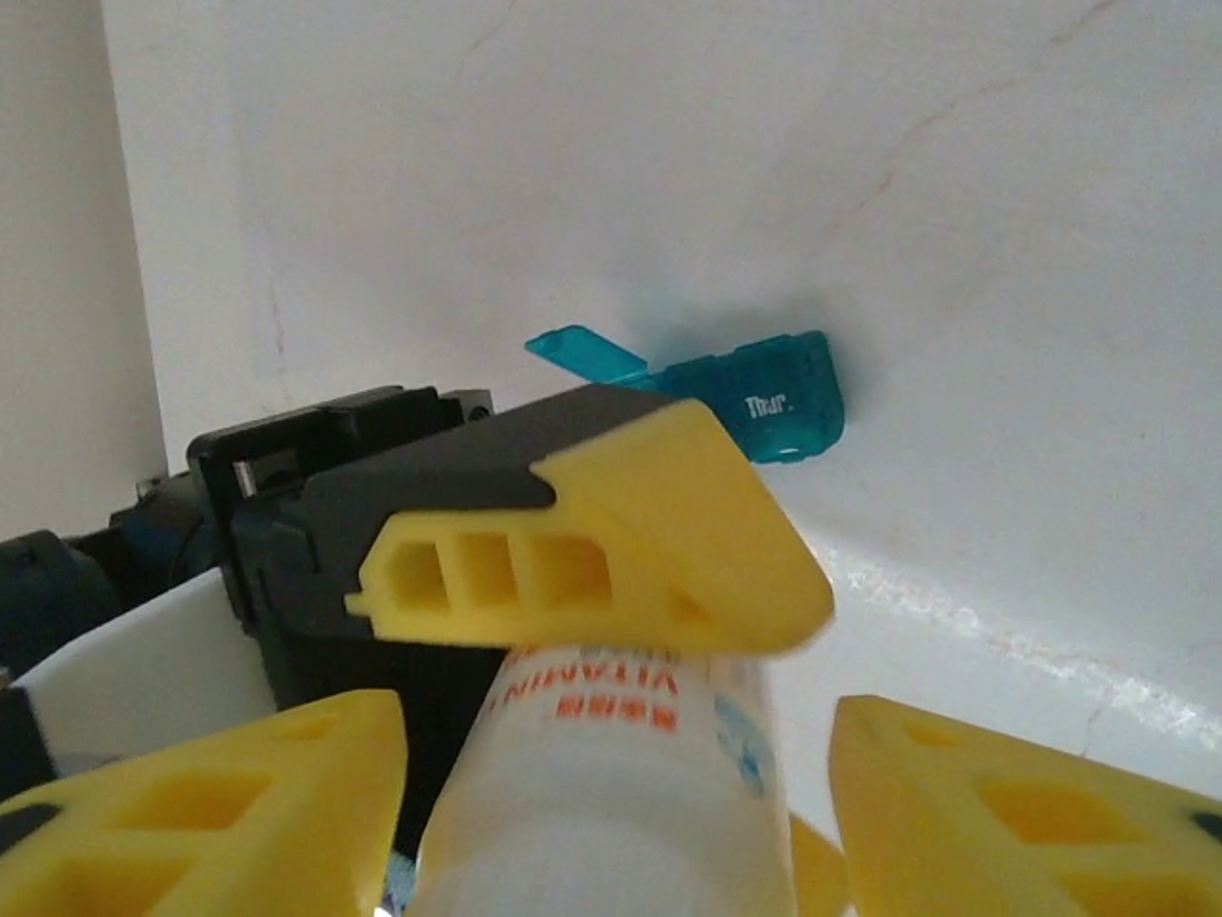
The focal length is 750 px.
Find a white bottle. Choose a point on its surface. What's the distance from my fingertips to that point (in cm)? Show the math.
Where the fingertips would meet: at (618, 726), depth ≈ 9.4 cm
White bottle: at (613, 791), depth ≈ 7.7 cm
Ahead = object depth - fingertip depth = 7.7 - 9.4 = -1.7 cm
Right of the fingertips ≈ -0.1 cm
Down from the fingertips ≈ 0.1 cm
Straight-line distance = sqrt(ahead^2 + right^2 + down^2) = sqrt((-1.7)^2 + (-0.1)^2 + 0.1^2) = 1.7 cm
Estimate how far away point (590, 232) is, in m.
0.30
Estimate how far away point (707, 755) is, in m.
0.08
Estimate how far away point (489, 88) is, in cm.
31.0
